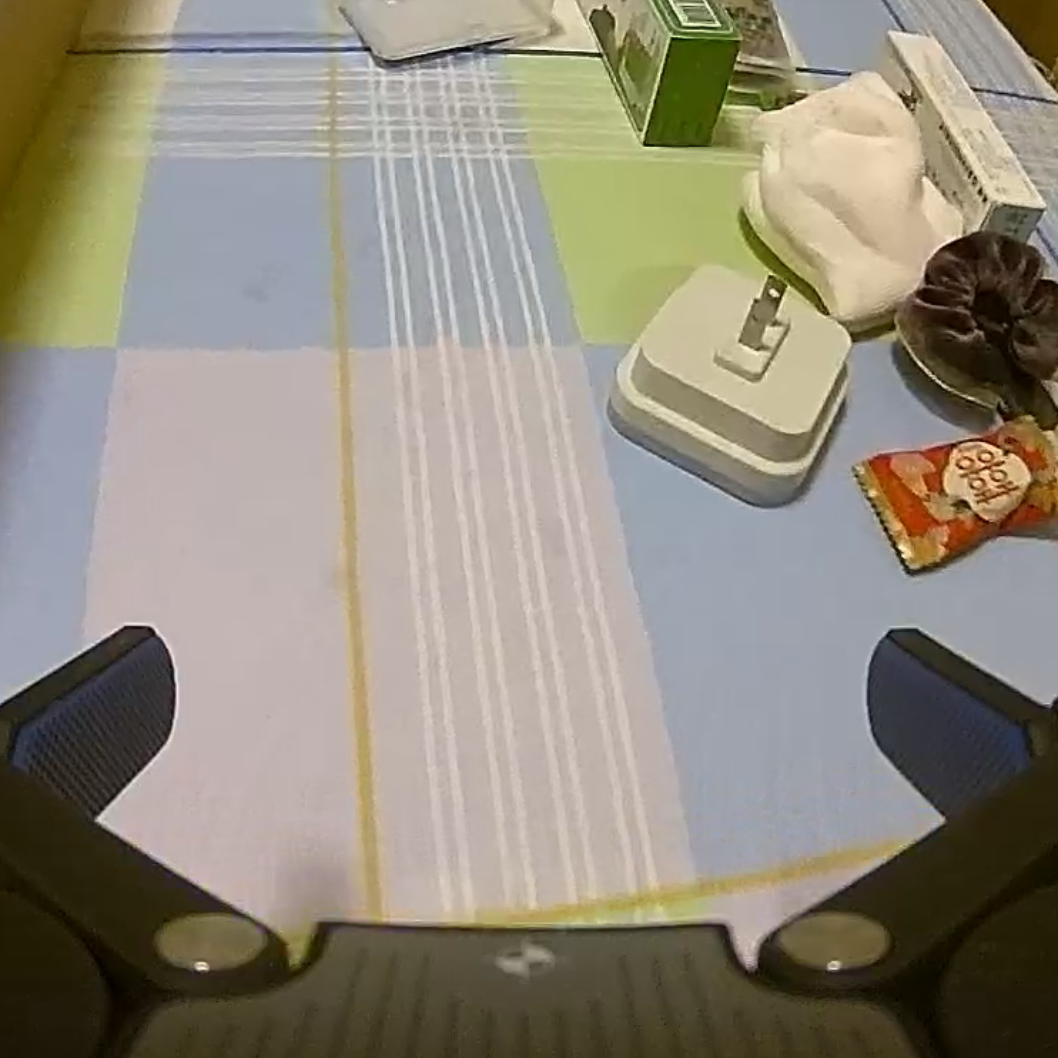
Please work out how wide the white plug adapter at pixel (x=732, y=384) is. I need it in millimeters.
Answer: 63
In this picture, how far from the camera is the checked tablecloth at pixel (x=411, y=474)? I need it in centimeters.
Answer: 30.1
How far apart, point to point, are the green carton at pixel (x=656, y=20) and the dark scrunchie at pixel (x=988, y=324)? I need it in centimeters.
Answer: 17.1
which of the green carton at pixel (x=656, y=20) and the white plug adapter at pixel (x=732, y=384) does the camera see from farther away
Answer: green carton
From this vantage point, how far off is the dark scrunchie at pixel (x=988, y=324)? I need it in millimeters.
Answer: 340
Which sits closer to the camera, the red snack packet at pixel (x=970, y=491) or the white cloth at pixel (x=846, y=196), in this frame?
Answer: red snack packet
